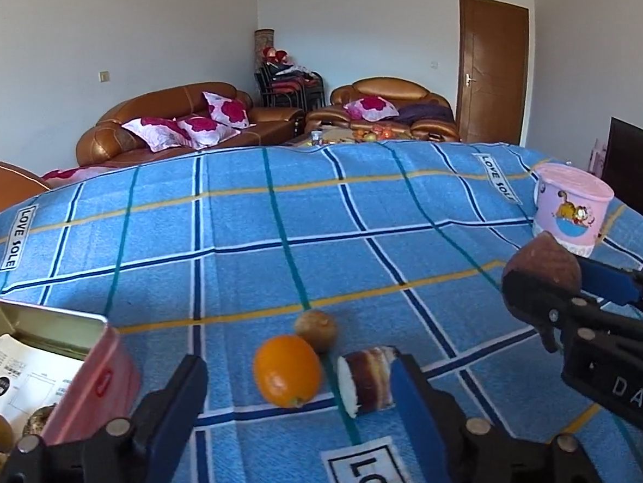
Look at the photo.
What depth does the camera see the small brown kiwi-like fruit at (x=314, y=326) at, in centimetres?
Around 19.4 cm.
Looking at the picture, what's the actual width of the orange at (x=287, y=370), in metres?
Around 0.034 m.
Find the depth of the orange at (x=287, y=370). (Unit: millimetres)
Around 160 mm.
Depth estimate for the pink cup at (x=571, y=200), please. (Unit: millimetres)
Around 251 mm.
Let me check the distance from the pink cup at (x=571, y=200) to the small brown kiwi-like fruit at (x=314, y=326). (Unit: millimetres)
Around 298 mm.
